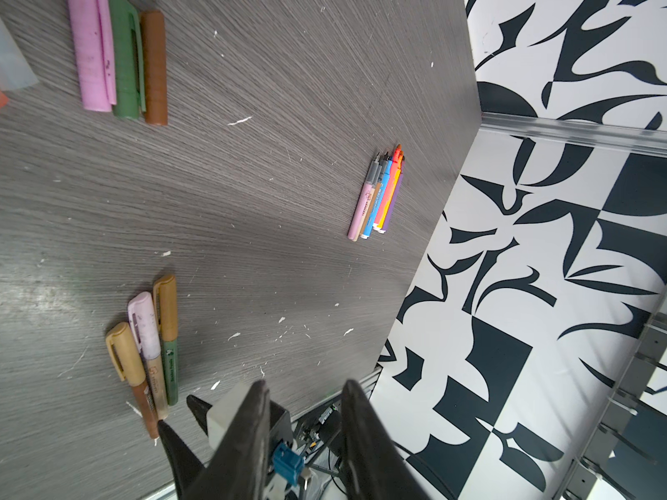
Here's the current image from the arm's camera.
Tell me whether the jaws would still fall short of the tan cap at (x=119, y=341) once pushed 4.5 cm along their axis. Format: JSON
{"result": true}
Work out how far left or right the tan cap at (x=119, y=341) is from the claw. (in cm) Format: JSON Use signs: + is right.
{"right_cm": -13.6}
